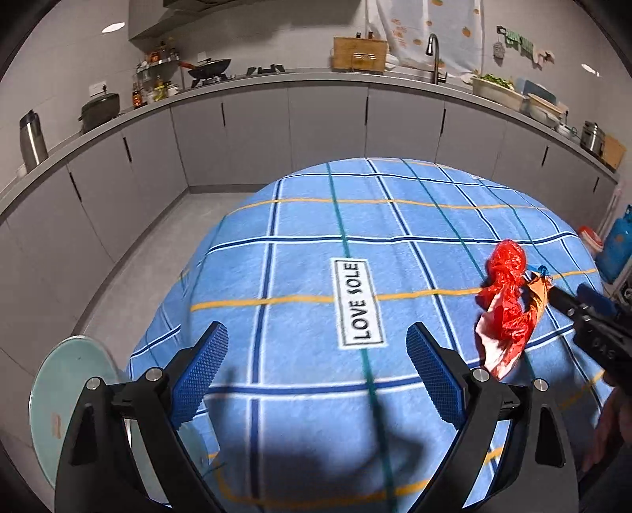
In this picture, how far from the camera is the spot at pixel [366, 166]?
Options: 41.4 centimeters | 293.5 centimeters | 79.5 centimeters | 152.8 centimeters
41.4 centimeters
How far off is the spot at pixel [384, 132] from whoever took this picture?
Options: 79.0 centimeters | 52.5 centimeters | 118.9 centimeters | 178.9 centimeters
118.9 centimeters
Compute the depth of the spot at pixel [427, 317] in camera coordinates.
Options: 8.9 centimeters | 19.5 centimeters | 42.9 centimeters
19.5 centimeters
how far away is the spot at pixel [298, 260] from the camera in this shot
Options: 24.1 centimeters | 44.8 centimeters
24.1 centimeters
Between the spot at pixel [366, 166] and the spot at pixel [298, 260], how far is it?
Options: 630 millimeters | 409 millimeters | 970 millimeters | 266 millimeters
266 millimeters
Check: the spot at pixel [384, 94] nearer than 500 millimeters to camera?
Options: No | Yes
No
